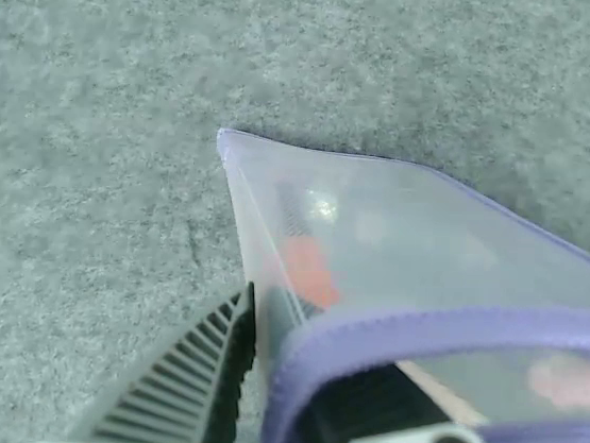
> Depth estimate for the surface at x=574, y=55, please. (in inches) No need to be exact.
13 in
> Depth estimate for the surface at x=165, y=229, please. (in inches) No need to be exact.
11 in
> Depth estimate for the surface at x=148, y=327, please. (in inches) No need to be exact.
11 in
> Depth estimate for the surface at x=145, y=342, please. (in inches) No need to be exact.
11 in
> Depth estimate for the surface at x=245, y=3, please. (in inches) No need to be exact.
12 in
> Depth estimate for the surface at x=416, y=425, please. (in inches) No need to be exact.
3 in
